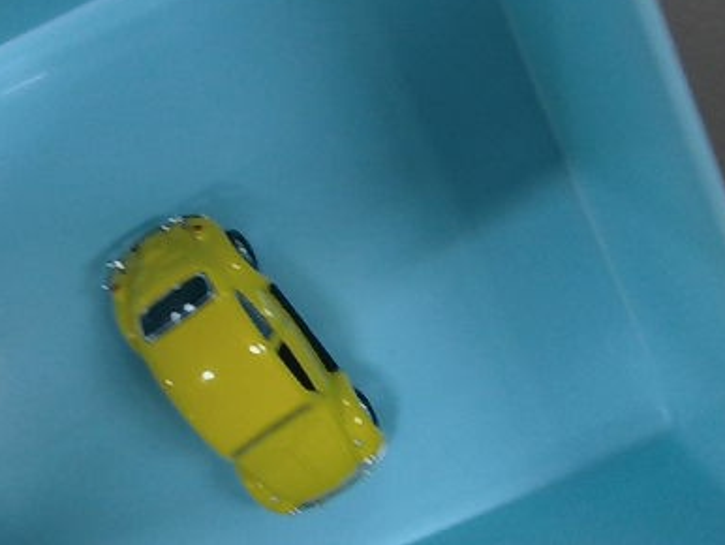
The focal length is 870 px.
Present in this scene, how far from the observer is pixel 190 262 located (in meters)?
0.273

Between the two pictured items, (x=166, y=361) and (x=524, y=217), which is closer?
(x=166, y=361)

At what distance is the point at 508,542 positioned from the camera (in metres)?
0.300

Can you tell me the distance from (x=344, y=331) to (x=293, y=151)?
0.064 m

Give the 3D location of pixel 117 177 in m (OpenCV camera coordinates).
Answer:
(-0.082, -0.032, 0.287)

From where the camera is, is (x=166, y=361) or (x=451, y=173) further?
(x=451, y=173)

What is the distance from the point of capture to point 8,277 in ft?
0.959

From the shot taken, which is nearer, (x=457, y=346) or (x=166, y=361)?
(x=166, y=361)

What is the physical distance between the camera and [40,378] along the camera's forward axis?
30.0 centimetres

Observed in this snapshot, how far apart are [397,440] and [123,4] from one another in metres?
0.176

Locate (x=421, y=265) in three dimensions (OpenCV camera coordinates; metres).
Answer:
(0.020, -0.002, 0.299)

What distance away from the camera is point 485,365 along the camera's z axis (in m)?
0.308

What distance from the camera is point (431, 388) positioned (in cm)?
30.8

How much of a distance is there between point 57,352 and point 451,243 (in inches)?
5.56

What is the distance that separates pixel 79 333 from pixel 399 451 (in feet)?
0.389

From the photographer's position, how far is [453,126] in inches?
11.46

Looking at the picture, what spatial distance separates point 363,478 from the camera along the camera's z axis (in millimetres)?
307

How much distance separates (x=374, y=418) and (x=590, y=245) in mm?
95

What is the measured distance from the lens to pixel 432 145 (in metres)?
0.292

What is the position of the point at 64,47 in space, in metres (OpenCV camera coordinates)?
(-0.098, -0.074, 0.278)
